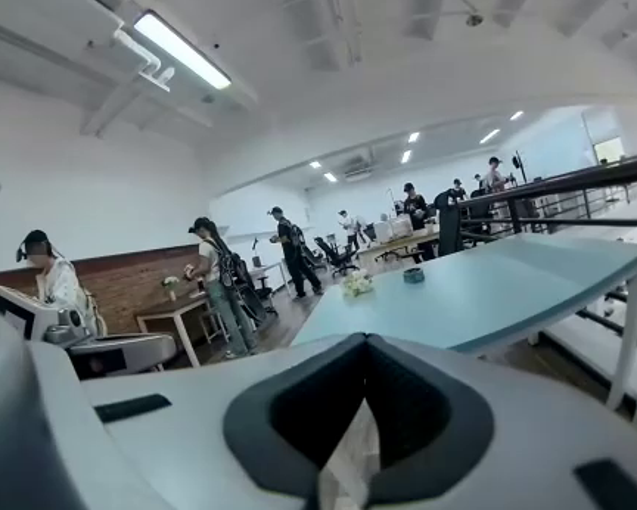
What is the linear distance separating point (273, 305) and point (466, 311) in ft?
12.867

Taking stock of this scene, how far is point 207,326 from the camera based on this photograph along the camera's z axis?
3.203 m

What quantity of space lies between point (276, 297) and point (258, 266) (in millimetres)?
746

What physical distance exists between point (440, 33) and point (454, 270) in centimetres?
364.8

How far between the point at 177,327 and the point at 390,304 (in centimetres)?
214.0

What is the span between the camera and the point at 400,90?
242.1cm

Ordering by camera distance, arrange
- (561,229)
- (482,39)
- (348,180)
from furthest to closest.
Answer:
(348,180) > (561,229) > (482,39)

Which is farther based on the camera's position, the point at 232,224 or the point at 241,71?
the point at 232,224

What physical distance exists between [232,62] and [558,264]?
352.2 centimetres

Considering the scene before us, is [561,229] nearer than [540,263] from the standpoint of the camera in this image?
No

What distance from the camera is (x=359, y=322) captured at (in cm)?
69.1

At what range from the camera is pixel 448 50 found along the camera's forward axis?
2.087m

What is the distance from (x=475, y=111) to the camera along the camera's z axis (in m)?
2.176

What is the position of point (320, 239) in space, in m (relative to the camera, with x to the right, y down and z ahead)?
(0.042, -0.331, 4.819)

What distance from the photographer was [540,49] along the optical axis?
1543 millimetres

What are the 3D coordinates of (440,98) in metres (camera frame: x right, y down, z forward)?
(1.595, -2.160, 2.287)

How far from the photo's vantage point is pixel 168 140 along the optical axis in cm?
297.6

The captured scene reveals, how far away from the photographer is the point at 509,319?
15.25 inches

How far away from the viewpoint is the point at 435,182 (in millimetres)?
4294

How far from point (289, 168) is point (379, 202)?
8.044 ft

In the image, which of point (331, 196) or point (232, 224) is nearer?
point (232, 224)

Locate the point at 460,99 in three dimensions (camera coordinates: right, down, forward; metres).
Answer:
(1.893, -2.154, 2.206)

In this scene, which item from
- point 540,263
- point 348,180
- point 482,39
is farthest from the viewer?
point 348,180
